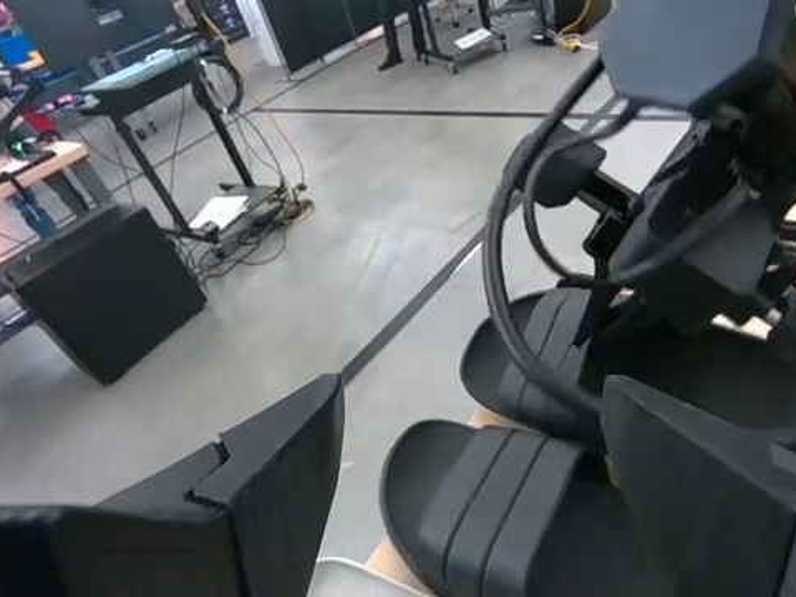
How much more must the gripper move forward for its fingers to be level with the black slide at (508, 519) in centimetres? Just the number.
14.5
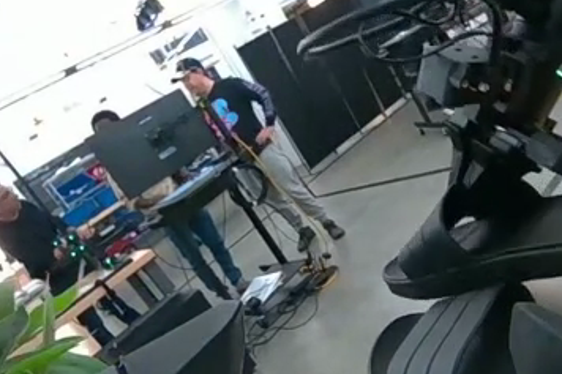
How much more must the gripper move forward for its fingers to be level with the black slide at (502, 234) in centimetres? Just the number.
26.2
